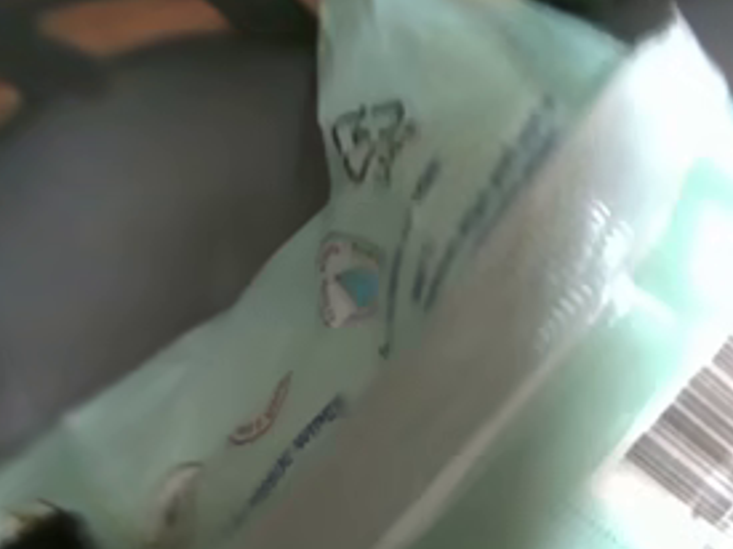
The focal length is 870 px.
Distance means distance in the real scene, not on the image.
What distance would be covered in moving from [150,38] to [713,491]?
8.0cm

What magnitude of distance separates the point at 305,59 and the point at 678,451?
6.9cm

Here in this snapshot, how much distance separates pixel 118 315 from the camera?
0.124m

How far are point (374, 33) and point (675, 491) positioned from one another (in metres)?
0.051

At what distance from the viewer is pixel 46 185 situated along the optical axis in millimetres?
122

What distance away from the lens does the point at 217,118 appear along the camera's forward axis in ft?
0.384

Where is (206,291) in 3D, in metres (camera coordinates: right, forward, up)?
(-0.022, 0.121, -0.002)

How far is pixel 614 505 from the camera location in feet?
0.227

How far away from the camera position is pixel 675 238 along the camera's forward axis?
0.068 metres

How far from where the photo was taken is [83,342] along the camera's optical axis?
0.412 ft

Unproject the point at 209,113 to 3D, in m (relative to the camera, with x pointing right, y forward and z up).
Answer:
(-0.021, 0.117, 0.022)

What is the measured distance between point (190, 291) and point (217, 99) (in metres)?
0.026

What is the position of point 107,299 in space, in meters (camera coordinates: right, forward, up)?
(-0.036, 0.124, -0.004)

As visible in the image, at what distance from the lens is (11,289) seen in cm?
12.5

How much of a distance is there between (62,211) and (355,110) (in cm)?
5.5

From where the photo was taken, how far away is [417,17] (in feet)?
0.275

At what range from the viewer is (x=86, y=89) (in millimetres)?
116

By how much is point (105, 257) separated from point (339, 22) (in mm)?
54
